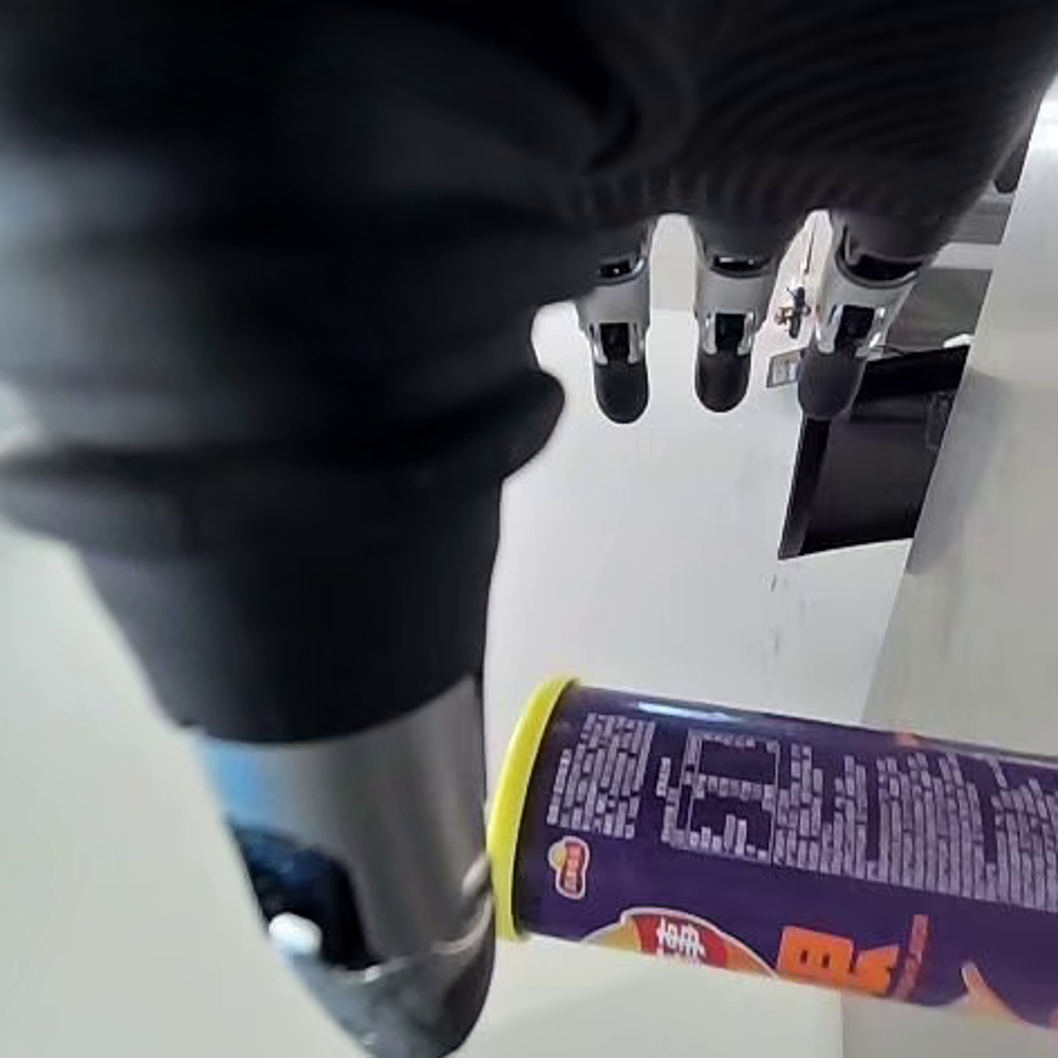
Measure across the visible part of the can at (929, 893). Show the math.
True size ≈ 4.2 cm
Opposite edges: (913, 1003), (951, 746)
Apparent size = sqrt((951 - 913)^2 + (1003 - 746)^2) = 260 px
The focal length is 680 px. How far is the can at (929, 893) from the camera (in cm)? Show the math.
Distance = focal length * true size / apparent size = 680 * 4.2 / 260 = 11.0 cm
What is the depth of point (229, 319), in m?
0.044
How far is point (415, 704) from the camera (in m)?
0.065
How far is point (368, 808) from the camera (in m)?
0.067
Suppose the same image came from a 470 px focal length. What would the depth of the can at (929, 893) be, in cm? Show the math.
Distance = focal length * true size / apparent size = 470 * 4.2 / 260 = 7.6 cm
